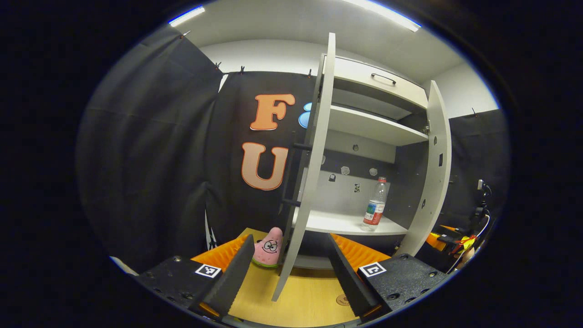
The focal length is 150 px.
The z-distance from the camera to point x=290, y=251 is 18.7 cm.
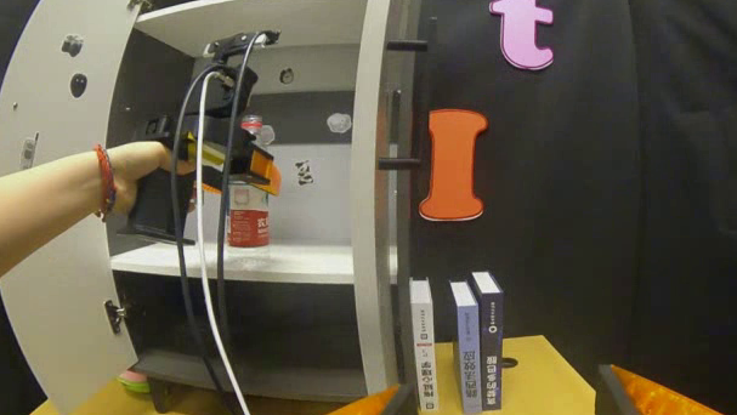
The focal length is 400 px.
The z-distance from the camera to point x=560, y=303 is 87.3 cm.
